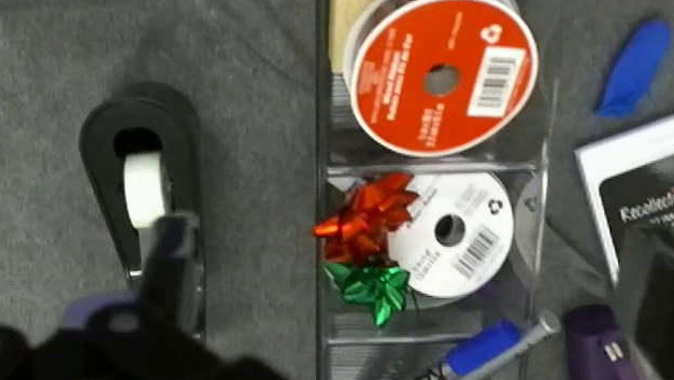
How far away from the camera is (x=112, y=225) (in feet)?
1.47

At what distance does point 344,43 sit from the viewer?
1.422 ft

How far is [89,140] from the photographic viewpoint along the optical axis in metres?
0.42

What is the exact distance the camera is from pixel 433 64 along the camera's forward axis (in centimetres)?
41.8

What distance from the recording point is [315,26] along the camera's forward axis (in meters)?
0.46

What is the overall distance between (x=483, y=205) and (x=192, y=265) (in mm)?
363

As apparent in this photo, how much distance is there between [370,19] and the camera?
419 mm

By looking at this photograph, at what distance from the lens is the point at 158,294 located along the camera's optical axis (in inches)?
4.92

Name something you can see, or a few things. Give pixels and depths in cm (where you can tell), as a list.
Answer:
- long divided clear container (328, 127)
- black tape dispenser (141, 127): 42.0 cm

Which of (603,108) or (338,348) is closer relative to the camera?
(603,108)

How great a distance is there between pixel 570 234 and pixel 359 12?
0.21 meters

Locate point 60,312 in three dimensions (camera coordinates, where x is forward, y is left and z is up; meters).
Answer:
(0.528, 0.189, -0.084)

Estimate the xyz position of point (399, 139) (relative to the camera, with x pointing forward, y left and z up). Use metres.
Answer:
(0.445, -0.034, 0.029)

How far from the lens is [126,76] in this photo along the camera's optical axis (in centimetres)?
46.6

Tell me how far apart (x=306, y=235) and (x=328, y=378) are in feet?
0.36

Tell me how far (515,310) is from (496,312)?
13 mm

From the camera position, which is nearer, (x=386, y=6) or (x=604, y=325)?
(x=386, y=6)

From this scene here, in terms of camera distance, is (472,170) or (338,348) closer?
(472,170)
